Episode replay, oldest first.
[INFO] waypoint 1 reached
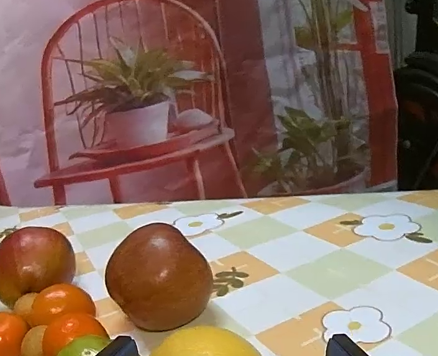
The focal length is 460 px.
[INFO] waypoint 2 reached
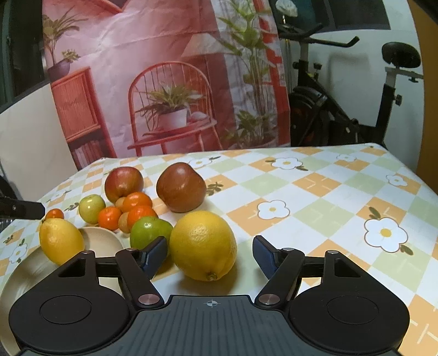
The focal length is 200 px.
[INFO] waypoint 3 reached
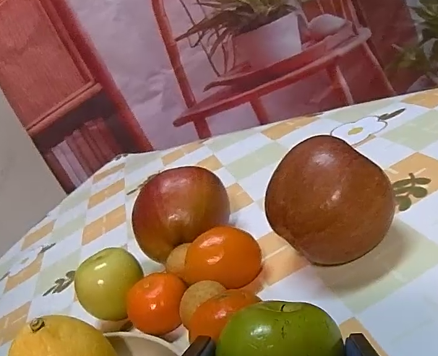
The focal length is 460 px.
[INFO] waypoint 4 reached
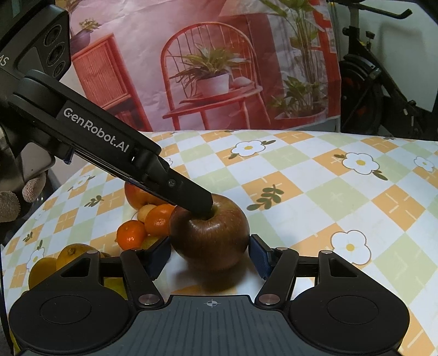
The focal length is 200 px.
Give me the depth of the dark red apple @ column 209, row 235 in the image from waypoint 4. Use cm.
The camera depth at the dark red apple @ column 209, row 235 in the image from waypoint 4 is 11.9 cm.

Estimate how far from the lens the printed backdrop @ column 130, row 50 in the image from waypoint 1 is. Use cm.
From the lens, the printed backdrop @ column 130, row 50 in the image from waypoint 1 is about 105.1 cm away.

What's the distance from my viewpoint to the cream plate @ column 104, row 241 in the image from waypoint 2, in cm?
The cream plate @ column 104, row 241 in the image from waypoint 2 appears at a camera distance of 23.2 cm.

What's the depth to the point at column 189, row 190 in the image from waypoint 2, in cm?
The distance between the lens and the point at column 189, row 190 in the image from waypoint 2 is 27.2 cm.

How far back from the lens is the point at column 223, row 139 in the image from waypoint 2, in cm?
The camera is separated from the point at column 223, row 139 in the image from waypoint 2 by 117.9 cm.

